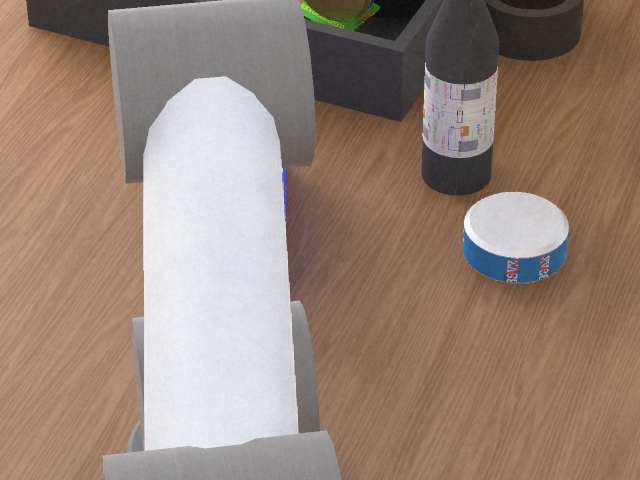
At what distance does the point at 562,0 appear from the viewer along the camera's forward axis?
2.04 m

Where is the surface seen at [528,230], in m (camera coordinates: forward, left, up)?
(1.748, -0.168, 0.008)

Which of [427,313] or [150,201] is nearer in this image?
[150,201]

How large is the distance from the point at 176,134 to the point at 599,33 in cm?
82.5

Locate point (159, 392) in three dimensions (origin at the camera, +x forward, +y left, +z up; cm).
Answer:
(117.5, 8.7, -8.3)

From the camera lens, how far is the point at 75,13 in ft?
6.59

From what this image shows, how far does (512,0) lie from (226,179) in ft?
2.79

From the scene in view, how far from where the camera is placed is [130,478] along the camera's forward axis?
1101 mm

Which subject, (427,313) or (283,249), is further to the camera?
(427,313)

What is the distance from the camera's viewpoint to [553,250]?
173.6cm

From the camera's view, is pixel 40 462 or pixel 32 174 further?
pixel 32 174

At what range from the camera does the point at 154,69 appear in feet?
4.33

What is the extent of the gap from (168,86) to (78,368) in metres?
0.41

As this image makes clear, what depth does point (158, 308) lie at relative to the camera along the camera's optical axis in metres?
1.22

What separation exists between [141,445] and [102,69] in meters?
0.53

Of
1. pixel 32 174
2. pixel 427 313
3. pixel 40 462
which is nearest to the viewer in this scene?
pixel 40 462

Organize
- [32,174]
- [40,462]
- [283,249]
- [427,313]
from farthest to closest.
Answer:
[32,174] > [427,313] > [40,462] > [283,249]

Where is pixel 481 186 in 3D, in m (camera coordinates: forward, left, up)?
(1.844, -0.138, 0.046)

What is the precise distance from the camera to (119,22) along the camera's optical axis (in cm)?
133.8

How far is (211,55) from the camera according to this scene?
1.32m

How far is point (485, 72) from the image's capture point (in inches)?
69.59

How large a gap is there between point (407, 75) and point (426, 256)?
204mm

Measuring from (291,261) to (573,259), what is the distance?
0.23 meters
